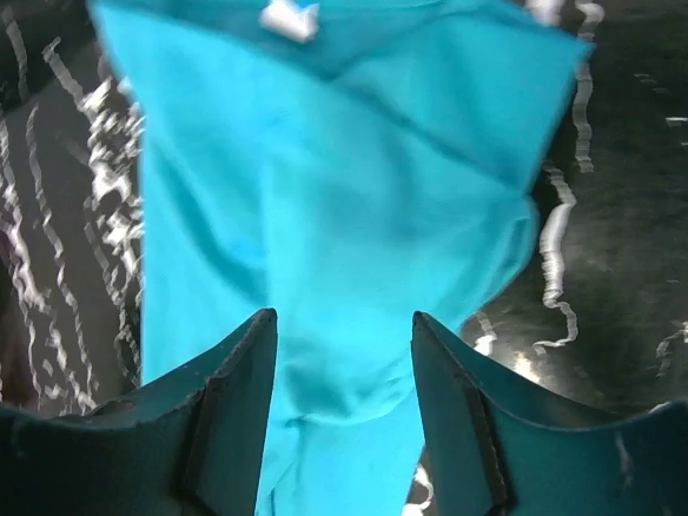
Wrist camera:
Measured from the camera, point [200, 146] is 22.5cm away.
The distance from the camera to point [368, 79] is 20.5cm.
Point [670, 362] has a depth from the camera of 20.5cm.
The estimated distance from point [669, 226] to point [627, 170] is 3.0cm.
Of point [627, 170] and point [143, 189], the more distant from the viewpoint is point [143, 189].
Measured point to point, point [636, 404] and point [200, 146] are 24.2cm apart.
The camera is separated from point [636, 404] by 21.4cm.
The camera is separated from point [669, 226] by 19.4cm.
